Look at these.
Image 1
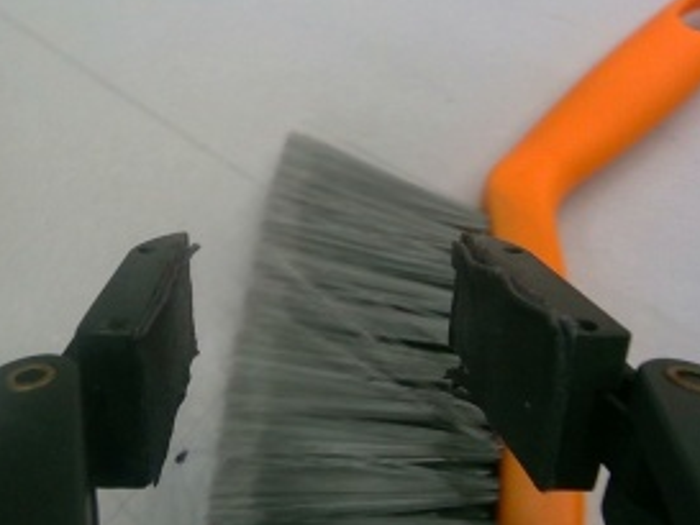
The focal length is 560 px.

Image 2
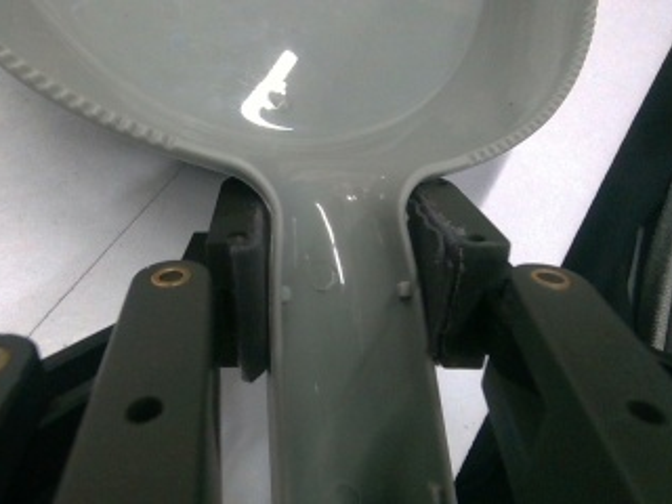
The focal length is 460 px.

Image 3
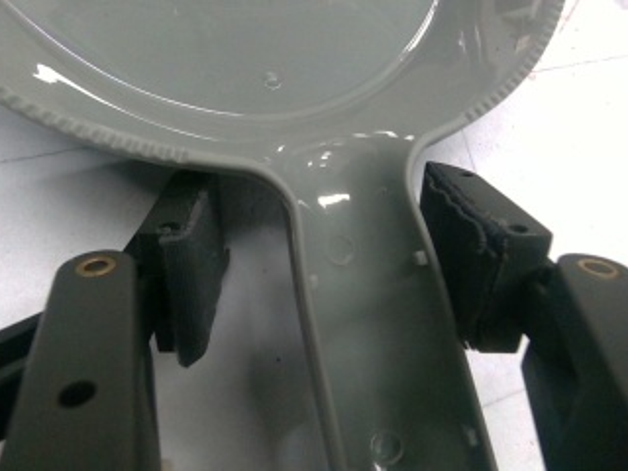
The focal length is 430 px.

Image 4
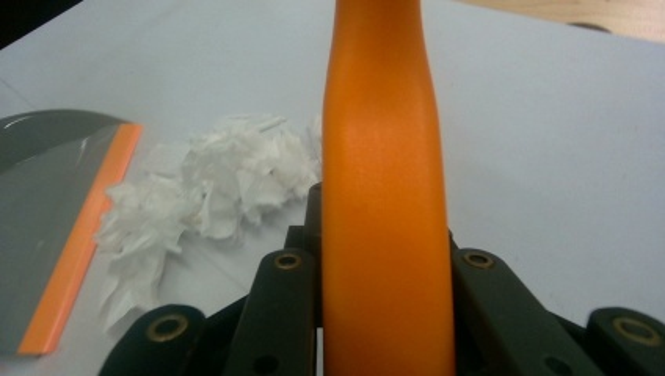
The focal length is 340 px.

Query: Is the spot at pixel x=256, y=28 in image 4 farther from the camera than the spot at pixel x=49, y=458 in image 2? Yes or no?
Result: Yes
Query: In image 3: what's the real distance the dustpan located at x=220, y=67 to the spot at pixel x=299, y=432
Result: 93 millimetres
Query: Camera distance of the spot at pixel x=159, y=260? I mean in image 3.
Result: 69 millimetres
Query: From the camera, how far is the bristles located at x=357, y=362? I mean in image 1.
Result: 150 millimetres
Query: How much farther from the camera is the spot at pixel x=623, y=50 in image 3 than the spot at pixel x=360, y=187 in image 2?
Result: 58 millimetres
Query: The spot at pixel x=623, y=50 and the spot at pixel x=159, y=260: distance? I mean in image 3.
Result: 173 millimetres
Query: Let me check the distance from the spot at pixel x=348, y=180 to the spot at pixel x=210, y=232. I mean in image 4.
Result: 155 millimetres
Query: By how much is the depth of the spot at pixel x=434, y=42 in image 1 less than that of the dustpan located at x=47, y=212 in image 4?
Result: 51 millimetres
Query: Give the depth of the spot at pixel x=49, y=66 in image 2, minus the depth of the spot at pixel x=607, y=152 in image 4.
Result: -115 millimetres
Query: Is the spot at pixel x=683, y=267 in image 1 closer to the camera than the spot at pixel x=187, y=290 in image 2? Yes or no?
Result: No
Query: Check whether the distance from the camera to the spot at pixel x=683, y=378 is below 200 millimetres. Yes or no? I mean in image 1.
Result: Yes
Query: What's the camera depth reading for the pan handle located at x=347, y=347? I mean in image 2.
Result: 84 millimetres
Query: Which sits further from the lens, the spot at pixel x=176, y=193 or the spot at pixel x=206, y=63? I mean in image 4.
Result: The spot at pixel x=206, y=63
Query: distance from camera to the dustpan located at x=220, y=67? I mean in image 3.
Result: 108 millimetres
